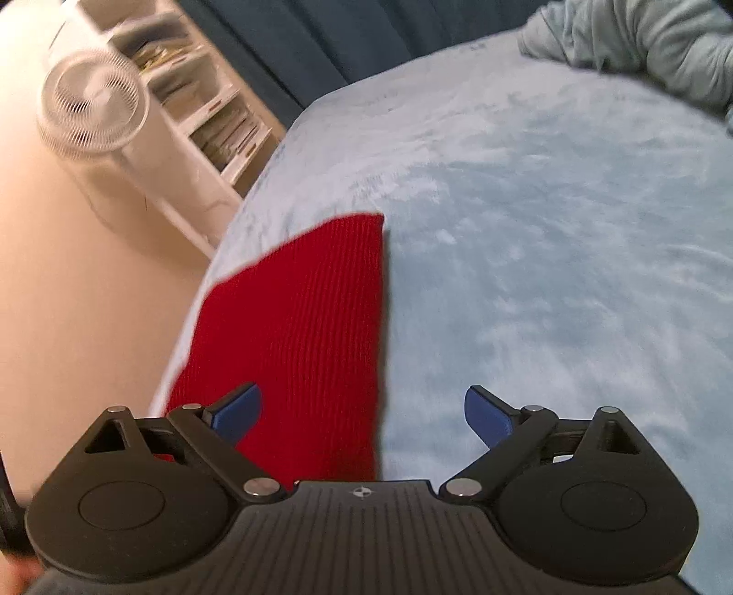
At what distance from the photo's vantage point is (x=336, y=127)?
0.87m

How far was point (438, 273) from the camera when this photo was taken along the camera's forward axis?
36.0 cm

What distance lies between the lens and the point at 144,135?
779 mm

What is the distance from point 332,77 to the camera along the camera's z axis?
3.596ft

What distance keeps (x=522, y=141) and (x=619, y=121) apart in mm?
172

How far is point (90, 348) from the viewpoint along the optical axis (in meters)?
0.72

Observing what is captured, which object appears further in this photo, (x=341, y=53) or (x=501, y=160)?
(x=341, y=53)

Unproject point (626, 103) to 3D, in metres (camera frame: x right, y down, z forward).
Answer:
(0.440, -0.343, 0.371)

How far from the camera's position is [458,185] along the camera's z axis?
0.43 metres

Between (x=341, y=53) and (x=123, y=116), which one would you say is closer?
(x=123, y=116)

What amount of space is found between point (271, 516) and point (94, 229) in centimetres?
110.6

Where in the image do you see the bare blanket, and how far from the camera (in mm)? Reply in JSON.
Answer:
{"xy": [550, 229], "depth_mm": 318}

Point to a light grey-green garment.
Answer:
(641,40)

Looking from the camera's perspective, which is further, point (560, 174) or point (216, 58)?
point (216, 58)

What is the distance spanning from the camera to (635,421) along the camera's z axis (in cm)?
17.7

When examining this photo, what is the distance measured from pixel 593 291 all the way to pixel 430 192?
27.0 centimetres

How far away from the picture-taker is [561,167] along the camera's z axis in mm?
360

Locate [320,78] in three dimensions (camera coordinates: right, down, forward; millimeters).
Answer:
(-164, -876, 1102)

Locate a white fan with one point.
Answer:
(91,105)

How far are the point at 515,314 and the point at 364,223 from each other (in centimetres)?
20.4
